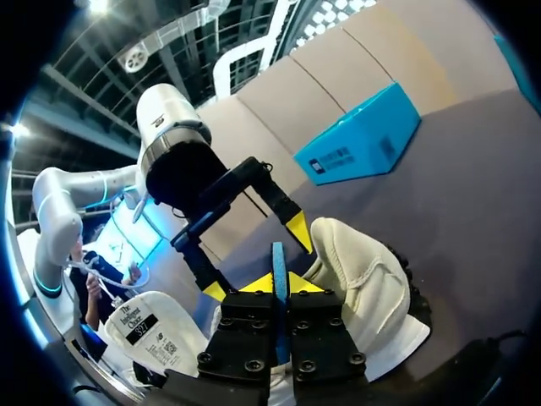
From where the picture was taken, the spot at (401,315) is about 8 cm away.
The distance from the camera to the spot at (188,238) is 16 cm.
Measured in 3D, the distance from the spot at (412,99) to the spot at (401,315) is 242 cm.
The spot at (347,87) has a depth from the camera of 158 cm.
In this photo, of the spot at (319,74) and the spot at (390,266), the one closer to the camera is the spot at (390,266).
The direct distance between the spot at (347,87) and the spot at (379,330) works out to 220 cm.
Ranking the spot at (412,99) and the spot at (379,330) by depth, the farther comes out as the spot at (412,99).
